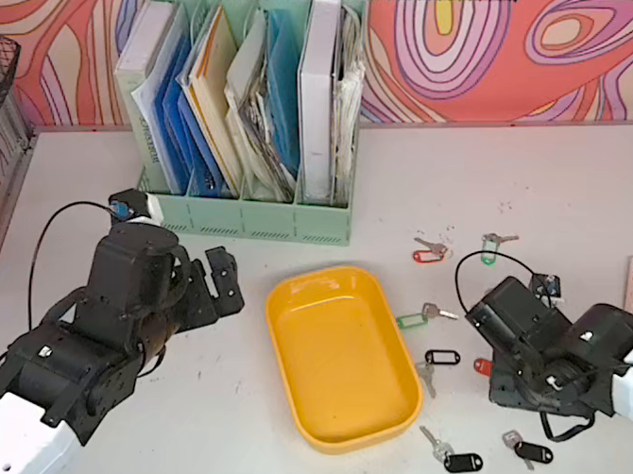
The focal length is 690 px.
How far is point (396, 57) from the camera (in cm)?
116.4
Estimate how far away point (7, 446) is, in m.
0.463
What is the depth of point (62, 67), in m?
1.167
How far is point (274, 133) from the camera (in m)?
1.026
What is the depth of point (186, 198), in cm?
102.4
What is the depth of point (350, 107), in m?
0.952
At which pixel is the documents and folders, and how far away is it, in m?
(230, 104), 0.947 m
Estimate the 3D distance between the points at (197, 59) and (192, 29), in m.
0.059
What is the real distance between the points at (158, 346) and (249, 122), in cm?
42.3
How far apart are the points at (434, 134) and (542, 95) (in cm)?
20.0
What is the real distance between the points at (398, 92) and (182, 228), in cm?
44.5
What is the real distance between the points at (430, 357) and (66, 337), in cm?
55.5
